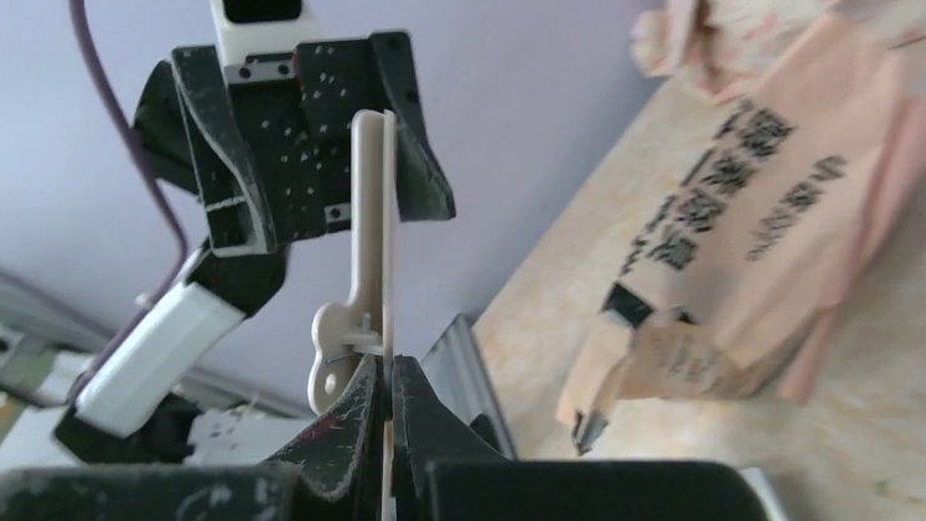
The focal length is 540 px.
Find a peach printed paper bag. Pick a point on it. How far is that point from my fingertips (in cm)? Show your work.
Where the fingertips would meet: at (395, 365), depth ≈ 14.9 cm
Peach printed paper bag: at (743, 266), depth ≈ 31.5 cm
Ahead = object depth - fingertip depth = 31.5 - 14.9 = 16.6 cm
Right of the fingertips ≈ 20.2 cm
Down from the fingertips ≈ -3.5 cm
Distance = sqrt(ahead^2 + right^2 + down^2) = sqrt(16.6^2 + 20.2^2 + (-3.5)^2) = 26.4 cm
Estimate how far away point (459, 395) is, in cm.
76.2
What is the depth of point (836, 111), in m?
0.29
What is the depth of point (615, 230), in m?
0.62
